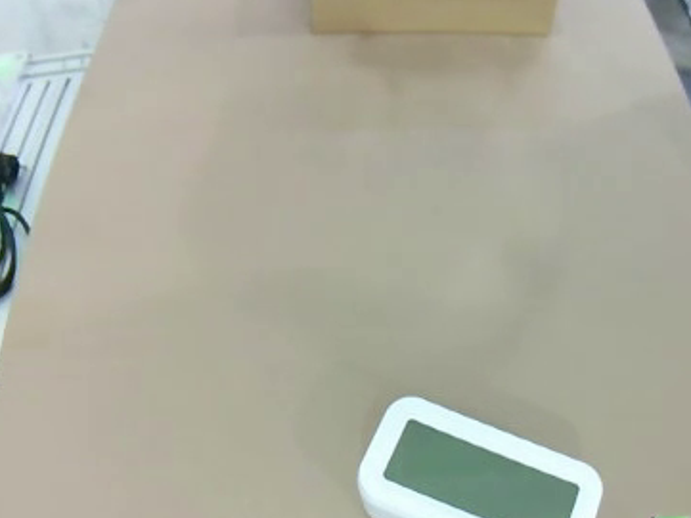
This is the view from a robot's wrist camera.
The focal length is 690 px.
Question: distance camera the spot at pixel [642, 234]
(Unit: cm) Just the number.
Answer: 52.6

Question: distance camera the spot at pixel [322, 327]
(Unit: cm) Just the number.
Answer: 48.7

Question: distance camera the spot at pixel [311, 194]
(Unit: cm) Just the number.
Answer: 55.9

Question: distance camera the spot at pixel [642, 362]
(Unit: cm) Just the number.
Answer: 46.0

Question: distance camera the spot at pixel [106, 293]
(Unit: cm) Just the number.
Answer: 51.3

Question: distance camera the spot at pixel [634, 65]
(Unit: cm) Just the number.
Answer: 65.0

